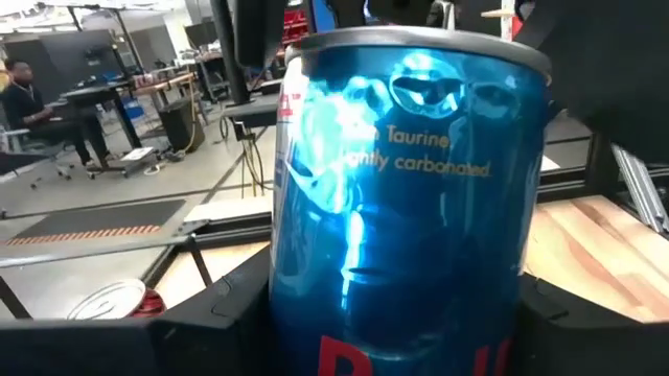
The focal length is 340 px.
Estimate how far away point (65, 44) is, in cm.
316.9
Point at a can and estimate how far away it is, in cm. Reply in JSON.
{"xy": [414, 115], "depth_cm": 5.0}
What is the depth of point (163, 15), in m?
4.516
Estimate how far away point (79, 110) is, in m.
3.442
